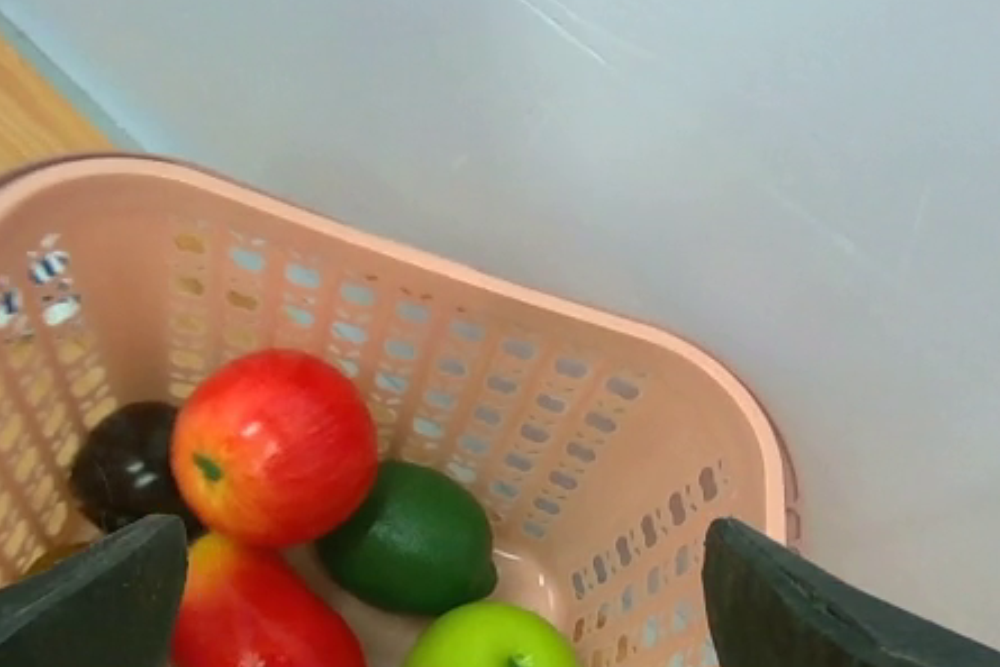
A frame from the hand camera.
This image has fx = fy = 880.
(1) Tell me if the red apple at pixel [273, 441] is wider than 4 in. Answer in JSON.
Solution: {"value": false}
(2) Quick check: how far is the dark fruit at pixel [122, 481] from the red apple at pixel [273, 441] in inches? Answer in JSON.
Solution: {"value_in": 3.6}
